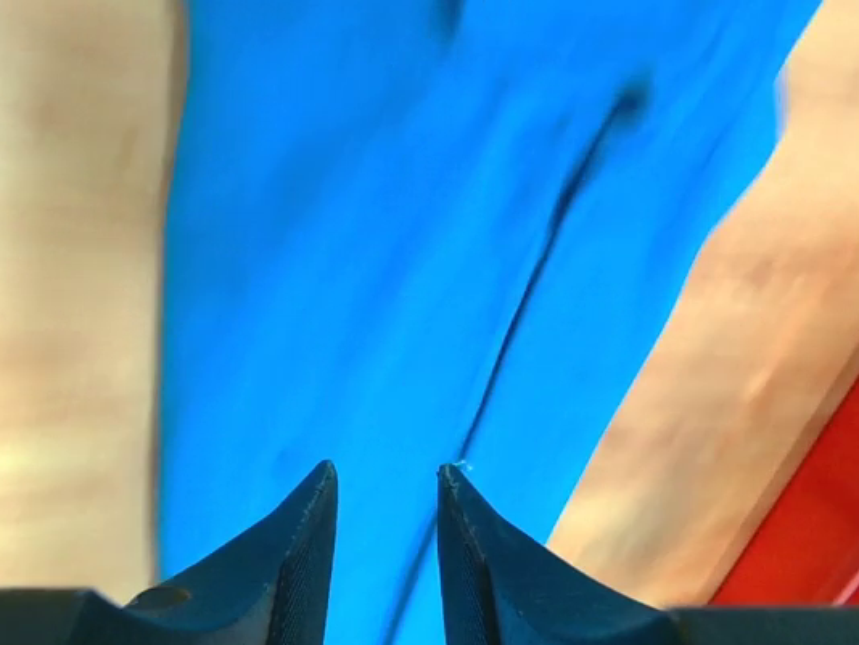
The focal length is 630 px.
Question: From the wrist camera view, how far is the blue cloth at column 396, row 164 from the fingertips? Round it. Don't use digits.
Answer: ten centimetres

